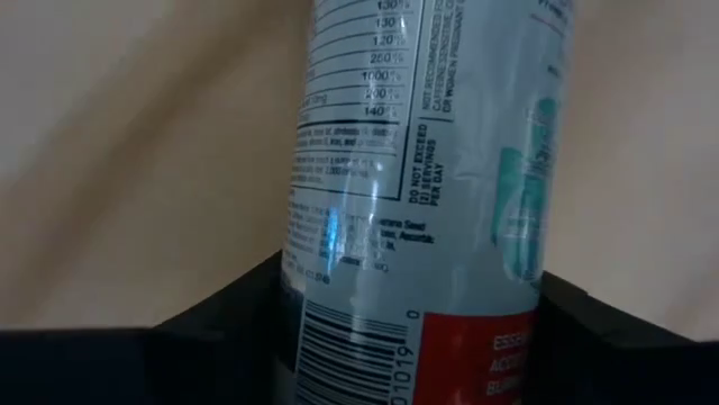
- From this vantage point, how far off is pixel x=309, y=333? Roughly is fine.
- About 3 in
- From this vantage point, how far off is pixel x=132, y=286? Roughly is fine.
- About 4 in
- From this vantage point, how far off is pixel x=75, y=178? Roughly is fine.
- About 4 in
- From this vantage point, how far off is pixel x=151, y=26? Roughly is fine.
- About 4 in
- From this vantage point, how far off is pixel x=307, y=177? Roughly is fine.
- About 3 in
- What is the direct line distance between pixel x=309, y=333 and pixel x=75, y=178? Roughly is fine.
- About 3 in
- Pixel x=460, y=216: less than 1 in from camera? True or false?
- False
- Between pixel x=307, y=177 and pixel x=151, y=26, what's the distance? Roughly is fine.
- About 3 in
